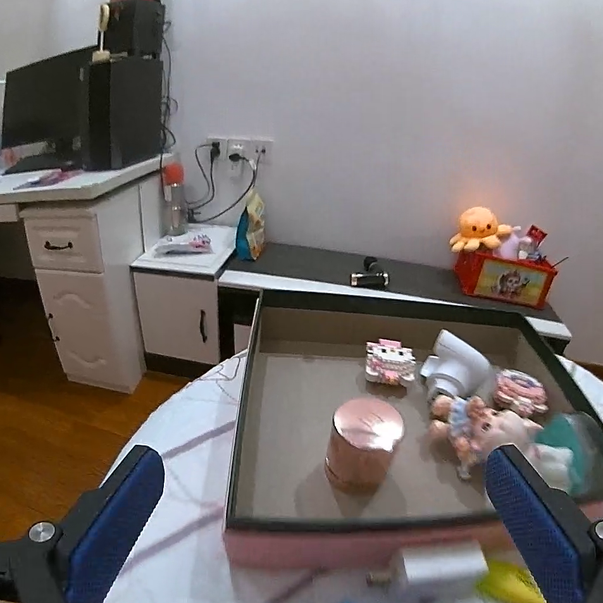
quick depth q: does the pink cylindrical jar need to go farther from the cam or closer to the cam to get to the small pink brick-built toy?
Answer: farther
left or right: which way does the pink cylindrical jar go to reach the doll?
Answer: right
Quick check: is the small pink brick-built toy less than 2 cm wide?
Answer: nope
